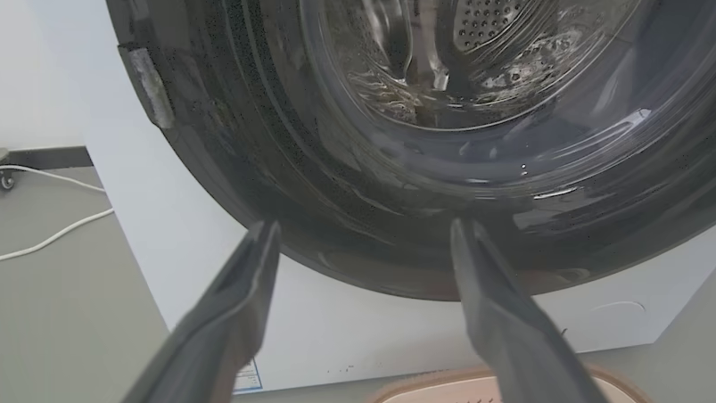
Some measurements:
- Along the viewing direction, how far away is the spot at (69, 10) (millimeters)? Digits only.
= 249
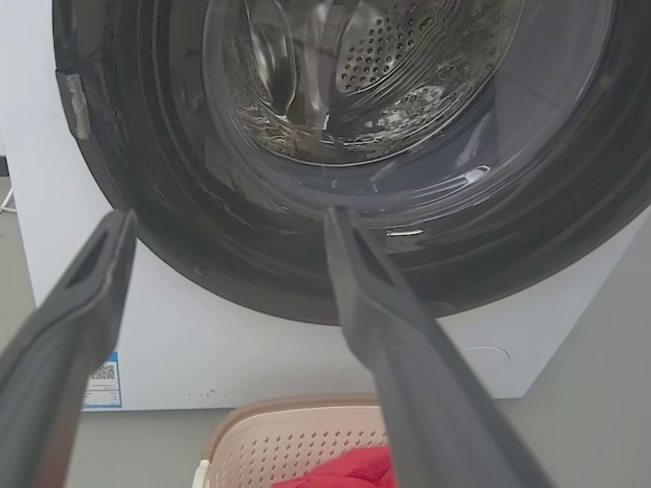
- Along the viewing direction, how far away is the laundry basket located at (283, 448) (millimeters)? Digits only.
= 534
